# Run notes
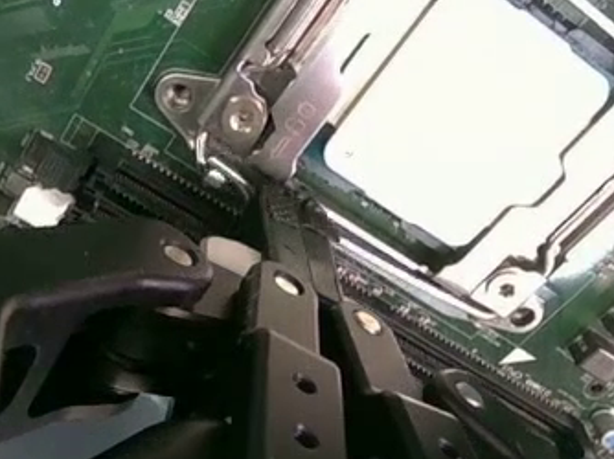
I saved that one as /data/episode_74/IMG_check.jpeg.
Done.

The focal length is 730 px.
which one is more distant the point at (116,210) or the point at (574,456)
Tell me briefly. The point at (574,456), it's more distant.
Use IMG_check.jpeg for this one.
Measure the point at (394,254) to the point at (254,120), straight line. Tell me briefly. Approximately 4 cm.
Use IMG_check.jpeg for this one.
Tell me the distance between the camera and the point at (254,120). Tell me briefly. It's 14 cm away.
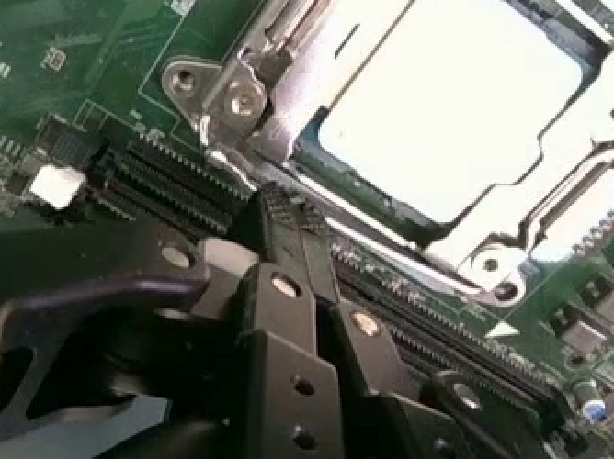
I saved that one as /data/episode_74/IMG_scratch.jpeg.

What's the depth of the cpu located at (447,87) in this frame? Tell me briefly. It's about 15 cm away.
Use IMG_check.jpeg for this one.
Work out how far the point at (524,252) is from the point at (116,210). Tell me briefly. It's about 9 cm.
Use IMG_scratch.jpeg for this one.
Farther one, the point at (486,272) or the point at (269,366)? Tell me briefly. The point at (486,272), by depth.
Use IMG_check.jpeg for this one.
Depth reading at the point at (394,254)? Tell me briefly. 16 cm from the camera.
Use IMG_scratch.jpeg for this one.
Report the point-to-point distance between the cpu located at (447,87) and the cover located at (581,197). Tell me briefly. Around 4 cm, point to point.
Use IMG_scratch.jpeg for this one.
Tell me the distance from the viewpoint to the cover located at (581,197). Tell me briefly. Roughly 17 cm from the viewpoint.
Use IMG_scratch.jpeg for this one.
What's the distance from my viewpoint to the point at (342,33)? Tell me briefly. It's about 15 cm away.
